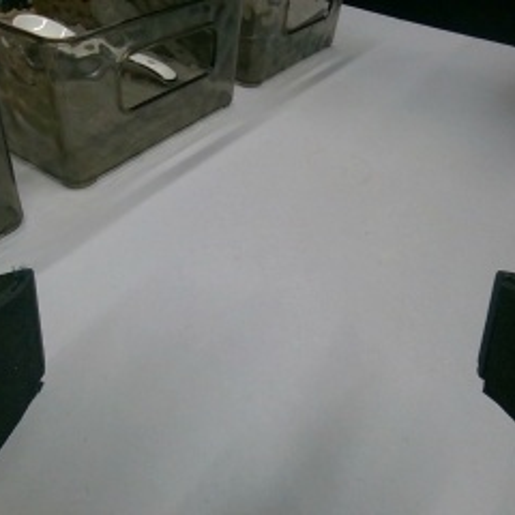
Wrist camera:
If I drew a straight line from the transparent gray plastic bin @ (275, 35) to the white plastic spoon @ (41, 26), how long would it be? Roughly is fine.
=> approximately 18 cm
